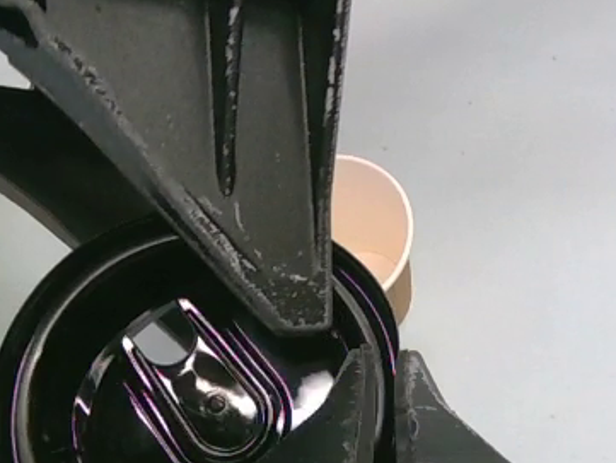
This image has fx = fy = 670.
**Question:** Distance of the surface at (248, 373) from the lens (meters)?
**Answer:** 0.163m.

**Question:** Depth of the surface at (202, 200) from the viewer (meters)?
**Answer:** 0.136m.

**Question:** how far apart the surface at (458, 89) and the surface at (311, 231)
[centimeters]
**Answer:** 33.2cm.

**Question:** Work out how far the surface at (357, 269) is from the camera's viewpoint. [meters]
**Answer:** 0.153m.

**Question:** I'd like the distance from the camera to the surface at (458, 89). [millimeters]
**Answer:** 447mm.

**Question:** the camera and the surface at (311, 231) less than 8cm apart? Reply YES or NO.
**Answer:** NO.

